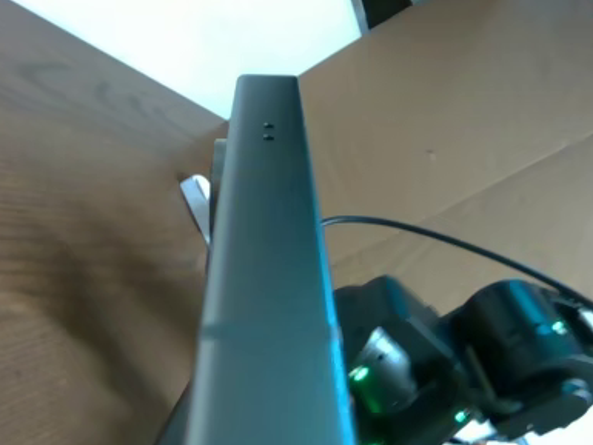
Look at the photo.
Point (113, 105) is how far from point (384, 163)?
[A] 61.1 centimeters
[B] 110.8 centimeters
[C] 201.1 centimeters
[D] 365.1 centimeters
[A]
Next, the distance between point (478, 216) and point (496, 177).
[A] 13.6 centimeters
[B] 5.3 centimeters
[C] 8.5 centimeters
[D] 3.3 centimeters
[C]
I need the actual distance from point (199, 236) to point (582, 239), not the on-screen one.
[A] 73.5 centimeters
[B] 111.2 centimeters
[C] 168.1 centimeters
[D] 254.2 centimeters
[A]
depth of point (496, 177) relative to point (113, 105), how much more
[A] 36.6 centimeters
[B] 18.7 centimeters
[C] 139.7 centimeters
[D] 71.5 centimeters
[A]
